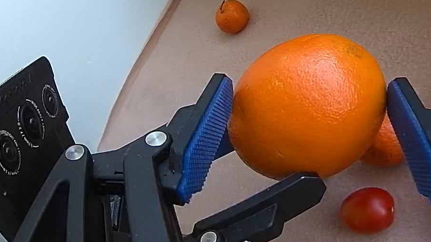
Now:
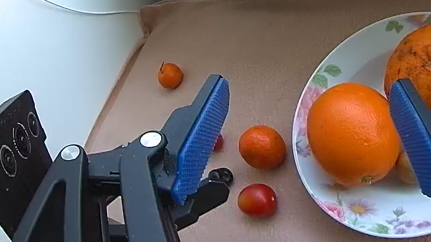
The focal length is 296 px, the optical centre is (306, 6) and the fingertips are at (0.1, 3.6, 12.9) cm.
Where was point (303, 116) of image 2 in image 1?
out of view
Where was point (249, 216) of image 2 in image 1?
[353, 229]
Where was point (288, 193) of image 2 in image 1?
[411, 200]
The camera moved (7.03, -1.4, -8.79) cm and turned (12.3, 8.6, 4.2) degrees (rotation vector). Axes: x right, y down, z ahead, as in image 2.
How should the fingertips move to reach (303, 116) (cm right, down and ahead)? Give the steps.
Same point in image 1: out of view, so can't triangulate
Depth ≈ 23.0 cm
Right of the camera ≈ -0.3 cm
Down from the camera ≈ 9.1 cm
Offset = (right, down, depth) − fingertips = (-0.3, 9.1, 23.0) − (0.1, 3.6, 12.9) = (-0.4, 5.5, 10.1) cm
Would the fingertips close on that exact spot? no
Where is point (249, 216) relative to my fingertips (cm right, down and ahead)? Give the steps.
Same point in image 1: (353, 229)
Lens distortion: noticeable, but triangulation still works here
With the camera's turn undone = (353, 229) rotated by (-12.3, -8.6, -4.2) degrees = (335, 340)
Disparity in y = 340 − 216 = 124 px
Pixels from centre = 340 − 6 = 334 px
Depth = (focal length × move down − pixels from centre × move ahead) / disparity = (296 × (-1.4) − 334 × (-8.79)) / 124 = (-414.4 − (-2935.86)) / 124 = 2521.46 / 124 = 20.3 cm
Right of the camera ≈ -4.9 cm
Down from the camera ≈ 18.1 cm
Offset = (right, down, depth) − fingertips = (-4.9, 18.1, 20.3) − (0.1, 3.6, 12.9) = (-5.0, 14.5, 7.4) cm
Would the fingertips close on that exact spot? no
